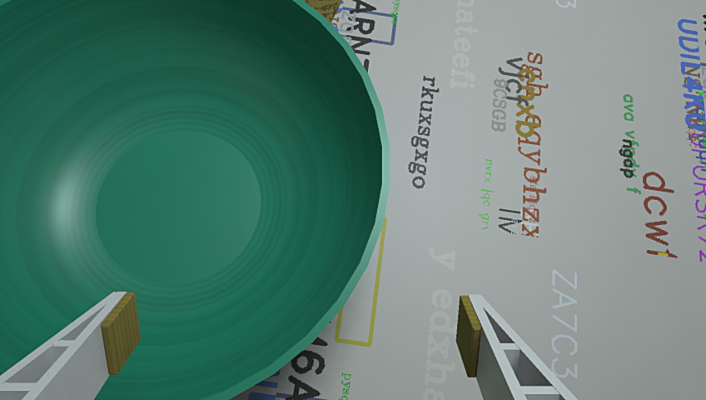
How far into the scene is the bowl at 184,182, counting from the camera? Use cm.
The camera is separated from the bowl by 25.5 cm.
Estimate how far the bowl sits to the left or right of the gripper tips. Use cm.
Lining my fingers up with the bowl takes a sideways move of 6.6 cm left.
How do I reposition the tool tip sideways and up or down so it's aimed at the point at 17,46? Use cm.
The in-plane displacement between the gripper axis and the point at 17,46 amounts to 12.8 cm left and 6.2 cm up.
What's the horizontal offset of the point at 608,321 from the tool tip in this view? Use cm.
For the fingers to line up with the point at 608,321, the hand should shift 13.5 cm right.
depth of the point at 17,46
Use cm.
In this image, the depth of the point at 17,46 is roughly 22.6 cm.
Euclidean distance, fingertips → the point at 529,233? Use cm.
The Euclidean distance from the gripper fingertips to the point at 529,233 is 16.1 cm.
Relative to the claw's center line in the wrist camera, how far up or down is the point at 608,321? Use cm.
Aligning the fingers with the point at 608,321, as seen in the wrist camera, takes a vertical move of 6.2 cm down.
